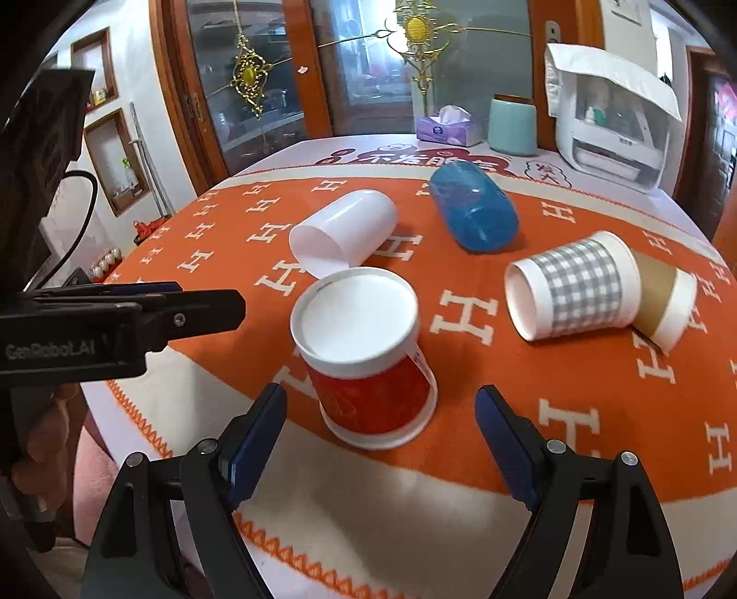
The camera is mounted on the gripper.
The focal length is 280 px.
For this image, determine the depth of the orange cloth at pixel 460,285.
Looks like 0.233m.
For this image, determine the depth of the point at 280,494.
Looks like 0.133m.
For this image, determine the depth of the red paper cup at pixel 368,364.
Looks like 0.102m.
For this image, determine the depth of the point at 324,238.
Looks like 0.219m.
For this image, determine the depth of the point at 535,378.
Looks like 0.165m.
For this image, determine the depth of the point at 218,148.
Looks like 0.989m.
